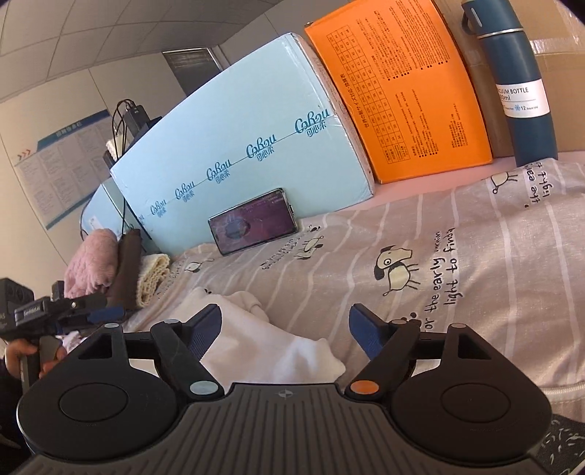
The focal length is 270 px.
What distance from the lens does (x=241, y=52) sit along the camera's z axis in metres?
3.485

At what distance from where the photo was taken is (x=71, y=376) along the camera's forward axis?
4.6 centimetres

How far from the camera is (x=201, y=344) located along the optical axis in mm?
104

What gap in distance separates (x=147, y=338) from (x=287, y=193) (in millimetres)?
365

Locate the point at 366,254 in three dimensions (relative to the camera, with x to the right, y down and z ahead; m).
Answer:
(0.078, 0.010, 0.245)

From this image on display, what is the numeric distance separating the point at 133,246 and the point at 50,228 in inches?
79.50

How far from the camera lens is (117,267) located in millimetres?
507

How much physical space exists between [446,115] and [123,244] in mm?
653

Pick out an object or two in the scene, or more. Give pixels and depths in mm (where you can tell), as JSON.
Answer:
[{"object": "white soft cloth garment", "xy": [271, 344]}, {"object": "orange printed box", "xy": [402, 88], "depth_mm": 312}, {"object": "pink fluffy knit", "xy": [91, 263], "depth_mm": 465}, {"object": "brown folded cloth", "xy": [128, 267], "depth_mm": 487}, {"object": "pale blue cardboard box", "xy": [238, 146], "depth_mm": 404}, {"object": "dark blue vacuum bottle", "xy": [519, 84]}]

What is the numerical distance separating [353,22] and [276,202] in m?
0.306

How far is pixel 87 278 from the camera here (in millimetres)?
473

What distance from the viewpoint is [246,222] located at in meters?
0.456

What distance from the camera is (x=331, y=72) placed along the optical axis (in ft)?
1.160

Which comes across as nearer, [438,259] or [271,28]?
[438,259]

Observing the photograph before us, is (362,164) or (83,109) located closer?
(362,164)

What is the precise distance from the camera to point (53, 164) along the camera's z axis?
1740 mm

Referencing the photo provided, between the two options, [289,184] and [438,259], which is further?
[289,184]

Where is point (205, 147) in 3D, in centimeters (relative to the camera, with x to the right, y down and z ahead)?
(-12.8, -15.7, 41.9)
